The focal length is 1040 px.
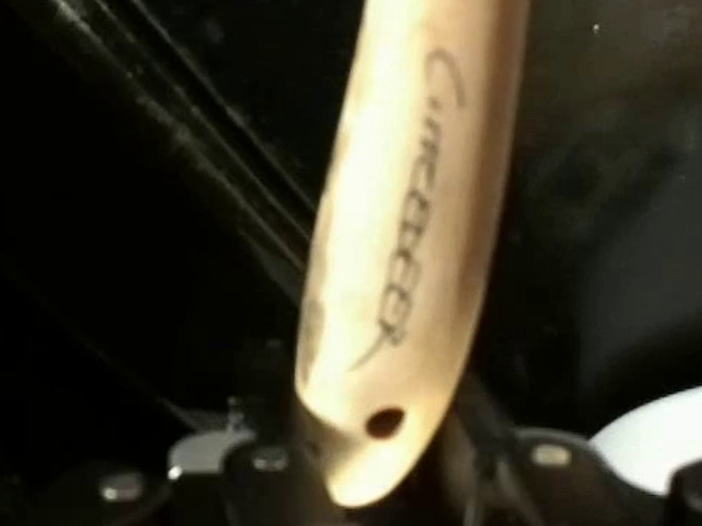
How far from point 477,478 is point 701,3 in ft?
0.658

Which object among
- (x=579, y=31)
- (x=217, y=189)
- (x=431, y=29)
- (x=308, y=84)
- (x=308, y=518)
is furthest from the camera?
(x=217, y=189)

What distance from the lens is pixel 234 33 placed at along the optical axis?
13.52 inches

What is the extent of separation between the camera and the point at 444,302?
0.473 feet

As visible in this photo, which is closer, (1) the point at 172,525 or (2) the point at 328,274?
(1) the point at 172,525

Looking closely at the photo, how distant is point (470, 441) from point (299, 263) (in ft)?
0.858

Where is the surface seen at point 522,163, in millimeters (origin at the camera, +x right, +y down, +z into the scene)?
(55, -32, 360)

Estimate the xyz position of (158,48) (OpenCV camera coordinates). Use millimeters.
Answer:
(-66, -73, 351)

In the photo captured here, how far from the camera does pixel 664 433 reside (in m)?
0.396

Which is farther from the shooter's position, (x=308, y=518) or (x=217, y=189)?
(x=217, y=189)

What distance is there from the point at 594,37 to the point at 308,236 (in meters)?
0.132

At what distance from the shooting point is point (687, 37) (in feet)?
1.019

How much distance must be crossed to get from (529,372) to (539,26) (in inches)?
6.96

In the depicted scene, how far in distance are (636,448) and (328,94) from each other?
0.568 ft

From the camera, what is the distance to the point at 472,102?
0.138 metres

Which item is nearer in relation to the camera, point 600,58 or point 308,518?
point 308,518

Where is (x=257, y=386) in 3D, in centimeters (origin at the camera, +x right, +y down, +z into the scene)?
(-1.4, 1.8, 15.3)

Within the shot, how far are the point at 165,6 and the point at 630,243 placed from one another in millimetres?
177

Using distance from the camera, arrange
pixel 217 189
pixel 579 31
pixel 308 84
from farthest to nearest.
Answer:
pixel 217 189
pixel 308 84
pixel 579 31

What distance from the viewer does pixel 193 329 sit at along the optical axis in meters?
0.373

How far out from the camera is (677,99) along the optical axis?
1.076ft

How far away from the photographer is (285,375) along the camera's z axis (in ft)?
0.509

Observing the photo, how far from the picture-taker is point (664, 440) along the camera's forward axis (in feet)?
1.290
